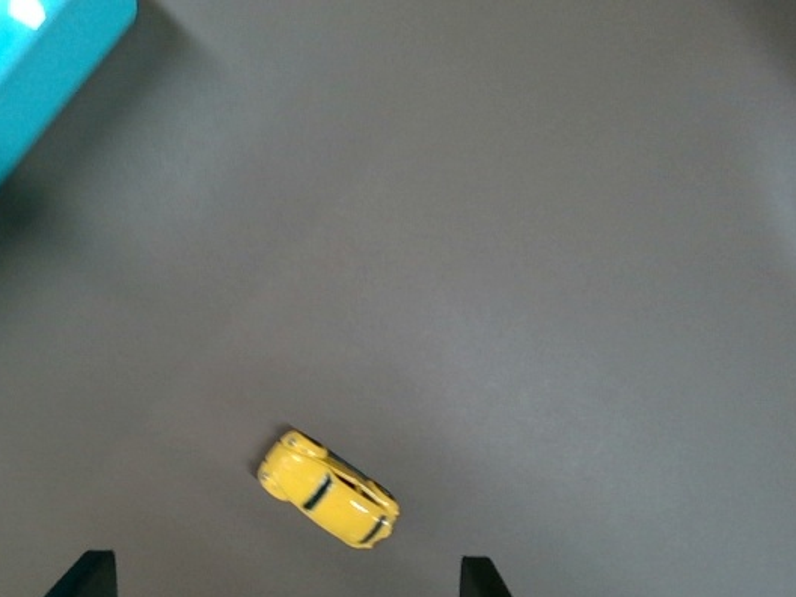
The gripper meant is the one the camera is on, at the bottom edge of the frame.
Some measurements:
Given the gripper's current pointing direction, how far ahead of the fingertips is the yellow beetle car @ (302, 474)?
0.235 metres
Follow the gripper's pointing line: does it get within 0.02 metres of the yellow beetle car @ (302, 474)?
no
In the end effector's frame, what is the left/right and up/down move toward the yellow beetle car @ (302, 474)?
left 0.006 metres; down 0.031 metres
